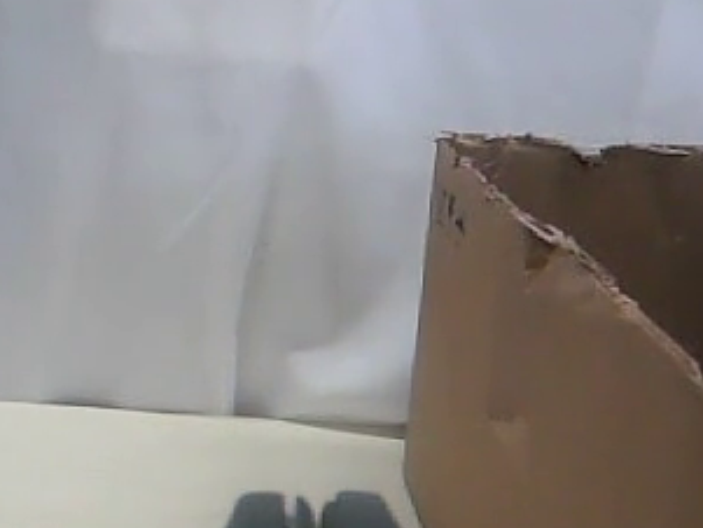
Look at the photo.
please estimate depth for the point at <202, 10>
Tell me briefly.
Estimated at 61.1 centimeters.
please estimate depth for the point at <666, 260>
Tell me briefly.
Estimated at 64.8 centimeters.
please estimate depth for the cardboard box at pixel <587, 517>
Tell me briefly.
Estimated at 37.8 centimeters.
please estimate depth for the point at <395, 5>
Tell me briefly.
Estimated at 62.8 centimeters.
